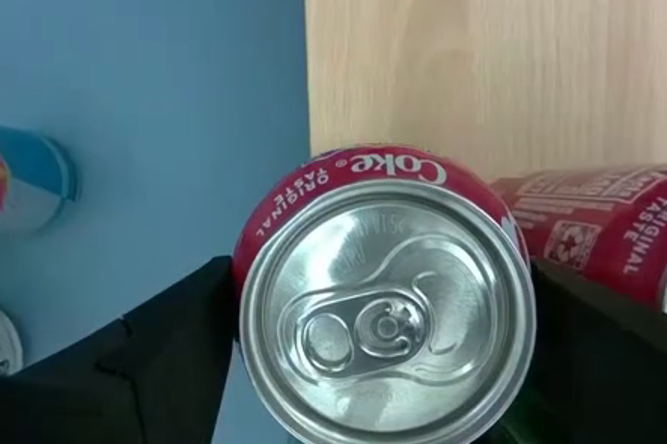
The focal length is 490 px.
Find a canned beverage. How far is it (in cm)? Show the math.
Location: (383, 280)
Edges: (239, 317), (532, 291)
Size in pixels = √((532 - 239)² + (317 - 291)²) = 294 px
True size ≈ 5.3 cm
Distance from the camera = focal length · true size / size in pixels = 490 · 5.3 / 294 = 8.8 cm
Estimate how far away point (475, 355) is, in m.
0.089
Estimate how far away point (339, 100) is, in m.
0.210
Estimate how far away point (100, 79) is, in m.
0.248
